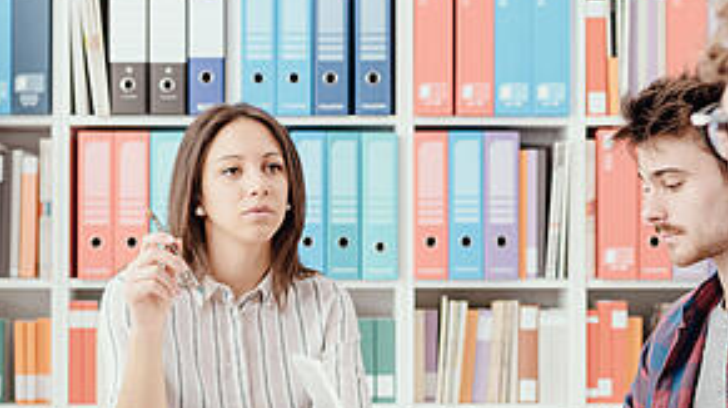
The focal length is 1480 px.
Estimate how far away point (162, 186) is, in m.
3.516
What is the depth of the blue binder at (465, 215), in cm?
360.0
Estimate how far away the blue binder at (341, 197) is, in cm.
355.3
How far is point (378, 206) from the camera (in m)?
3.566
